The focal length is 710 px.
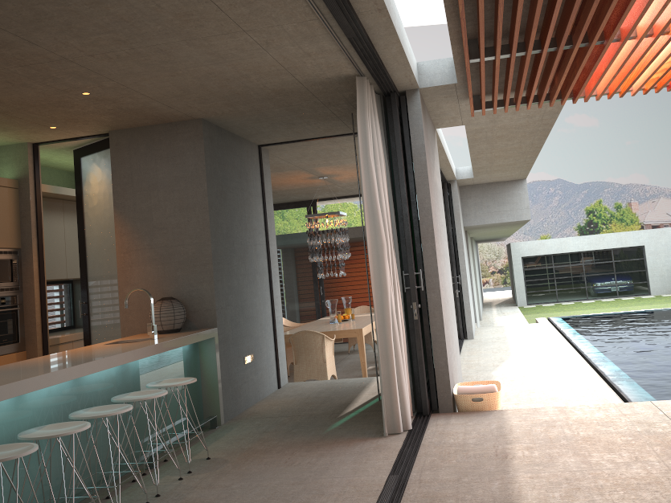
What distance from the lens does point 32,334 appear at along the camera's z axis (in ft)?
24.1

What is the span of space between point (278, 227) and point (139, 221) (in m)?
9.13

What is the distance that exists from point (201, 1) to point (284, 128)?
151 inches

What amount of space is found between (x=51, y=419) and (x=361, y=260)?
15212mm

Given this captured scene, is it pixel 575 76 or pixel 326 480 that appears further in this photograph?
pixel 575 76

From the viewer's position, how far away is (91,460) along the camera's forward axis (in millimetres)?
4978

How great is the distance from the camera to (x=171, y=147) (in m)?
7.04

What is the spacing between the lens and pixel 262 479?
4.91 metres

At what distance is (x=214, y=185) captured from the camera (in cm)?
715

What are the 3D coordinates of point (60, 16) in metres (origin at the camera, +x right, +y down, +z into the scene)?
(-1.59, -1.36, 4.07)

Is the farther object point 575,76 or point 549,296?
point 549,296

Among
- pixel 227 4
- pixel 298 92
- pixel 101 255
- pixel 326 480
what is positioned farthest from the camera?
pixel 101 255

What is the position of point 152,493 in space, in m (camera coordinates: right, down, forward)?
(-1.20, 1.58, 4.84)

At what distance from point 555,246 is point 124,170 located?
86.1 ft

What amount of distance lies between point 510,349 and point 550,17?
8793mm

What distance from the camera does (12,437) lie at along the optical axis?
4.22 metres

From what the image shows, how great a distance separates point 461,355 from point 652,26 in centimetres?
837

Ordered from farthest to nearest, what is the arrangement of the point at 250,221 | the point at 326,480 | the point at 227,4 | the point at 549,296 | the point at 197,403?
the point at 549,296 → the point at 250,221 → the point at 197,403 → the point at 326,480 → the point at 227,4

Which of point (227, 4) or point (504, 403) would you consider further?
point (504, 403)

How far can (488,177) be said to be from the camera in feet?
48.1

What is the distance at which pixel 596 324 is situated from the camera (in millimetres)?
15068

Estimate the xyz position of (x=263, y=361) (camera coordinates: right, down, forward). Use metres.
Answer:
(-0.81, 1.23, 8.17)

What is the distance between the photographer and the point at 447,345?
21.7 feet
